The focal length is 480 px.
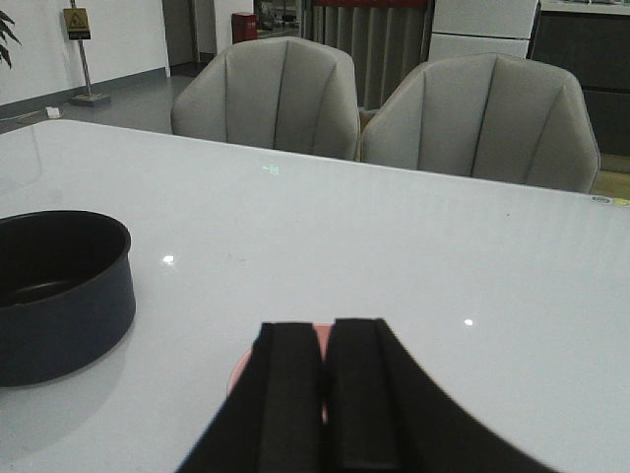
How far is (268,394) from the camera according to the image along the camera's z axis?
89 mm

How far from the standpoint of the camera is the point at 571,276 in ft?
1.887

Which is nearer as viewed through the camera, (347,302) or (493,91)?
(347,302)

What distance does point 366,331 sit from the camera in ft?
0.364

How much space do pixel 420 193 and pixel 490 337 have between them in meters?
0.345

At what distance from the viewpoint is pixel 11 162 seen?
866 mm

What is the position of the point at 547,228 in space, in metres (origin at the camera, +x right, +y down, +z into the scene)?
(0.322, 0.003, 0.683)

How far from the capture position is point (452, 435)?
0.073 meters

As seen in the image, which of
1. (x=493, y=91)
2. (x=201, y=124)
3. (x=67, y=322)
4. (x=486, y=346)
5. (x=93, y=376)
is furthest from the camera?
(x=201, y=124)

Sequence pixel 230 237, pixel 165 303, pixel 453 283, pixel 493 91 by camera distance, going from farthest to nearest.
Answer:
pixel 493 91
pixel 230 237
pixel 453 283
pixel 165 303

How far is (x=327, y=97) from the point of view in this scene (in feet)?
3.742

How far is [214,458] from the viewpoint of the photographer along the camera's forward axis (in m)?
0.071

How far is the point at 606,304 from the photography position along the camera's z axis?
0.530 m

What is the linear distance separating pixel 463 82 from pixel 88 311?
94.8cm

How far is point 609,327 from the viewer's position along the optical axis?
494 mm

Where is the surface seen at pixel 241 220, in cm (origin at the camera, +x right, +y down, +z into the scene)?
(-11.0, -0.8, 68.5)

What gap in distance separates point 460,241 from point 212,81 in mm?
821

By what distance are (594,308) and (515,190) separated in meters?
0.313

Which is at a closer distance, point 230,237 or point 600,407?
point 600,407

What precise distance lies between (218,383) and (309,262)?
21.0 centimetres

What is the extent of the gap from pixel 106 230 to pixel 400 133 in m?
0.755

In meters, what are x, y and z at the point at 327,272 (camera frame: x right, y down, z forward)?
(0.010, 0.055, 0.569)

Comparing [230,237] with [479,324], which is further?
[230,237]
